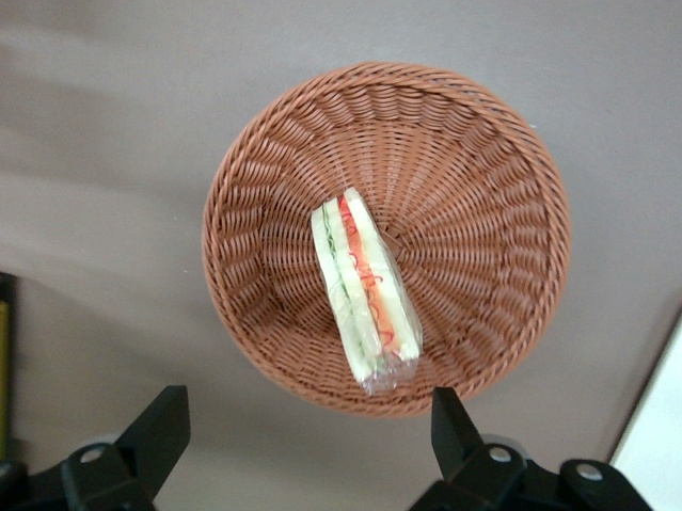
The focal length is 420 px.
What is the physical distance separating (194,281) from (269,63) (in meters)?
0.213

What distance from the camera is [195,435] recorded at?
0.455m

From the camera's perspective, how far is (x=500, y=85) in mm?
343

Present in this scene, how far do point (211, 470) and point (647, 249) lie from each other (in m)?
0.501

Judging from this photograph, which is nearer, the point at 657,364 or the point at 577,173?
the point at 577,173

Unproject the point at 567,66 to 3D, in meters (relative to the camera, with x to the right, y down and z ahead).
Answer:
(0.184, -0.154, 0.335)

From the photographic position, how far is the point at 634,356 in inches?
15.54

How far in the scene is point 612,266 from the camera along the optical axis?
14.73 inches

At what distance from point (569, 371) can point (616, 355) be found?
0.046 metres

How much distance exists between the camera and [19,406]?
0.460 meters

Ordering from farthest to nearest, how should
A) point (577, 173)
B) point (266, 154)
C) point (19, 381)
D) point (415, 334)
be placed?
point (19, 381) > point (577, 173) > point (266, 154) > point (415, 334)

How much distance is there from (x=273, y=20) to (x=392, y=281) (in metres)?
0.235

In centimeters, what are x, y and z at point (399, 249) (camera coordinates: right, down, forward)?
(5.2, -0.6, 36.8)

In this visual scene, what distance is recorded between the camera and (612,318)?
387mm

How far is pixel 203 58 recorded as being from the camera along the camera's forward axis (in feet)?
1.160

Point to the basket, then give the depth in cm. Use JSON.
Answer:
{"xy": [470, 159], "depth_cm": 34.8}

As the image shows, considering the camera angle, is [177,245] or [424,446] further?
[424,446]

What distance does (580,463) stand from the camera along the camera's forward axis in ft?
0.321
